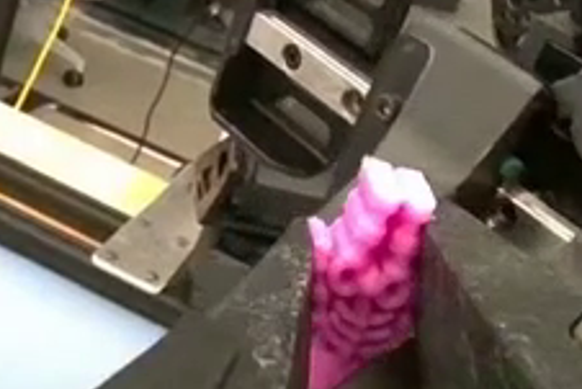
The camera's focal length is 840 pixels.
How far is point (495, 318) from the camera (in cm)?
7.2
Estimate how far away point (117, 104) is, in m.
2.70
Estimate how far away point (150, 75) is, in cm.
302.1
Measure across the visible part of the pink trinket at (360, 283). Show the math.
Real size ≈ 3.0 cm
Edges: (342, 385), (382, 162)
Apparent size = sqrt((382 - 342)^2 + (385 - 162)^2) = 227 px
